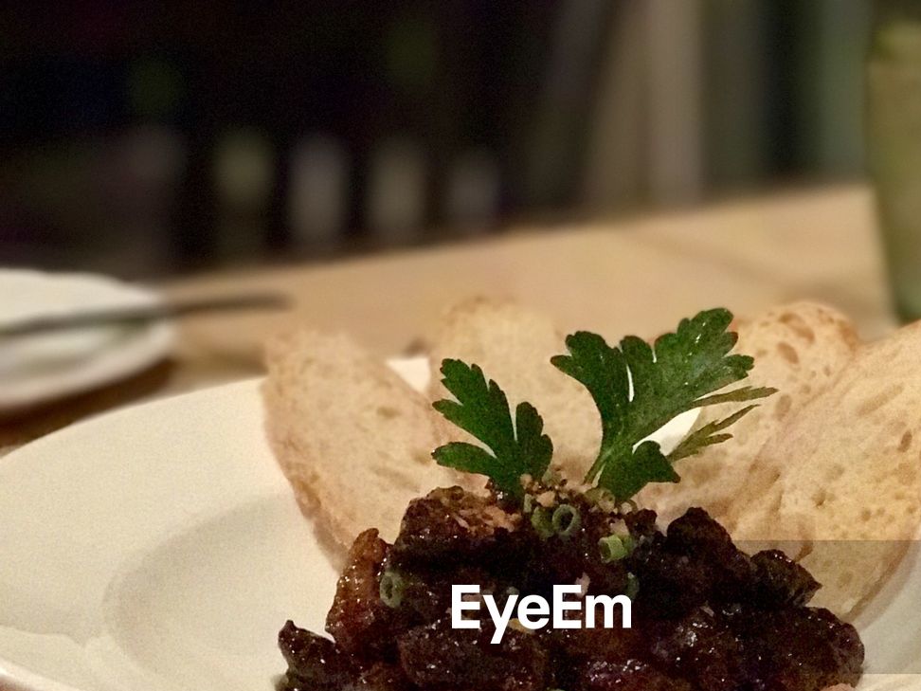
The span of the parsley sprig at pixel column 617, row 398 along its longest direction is 7 cm.
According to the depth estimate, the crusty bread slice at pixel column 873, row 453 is 57 cm from the camera.
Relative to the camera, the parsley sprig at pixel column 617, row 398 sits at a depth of 51 cm.
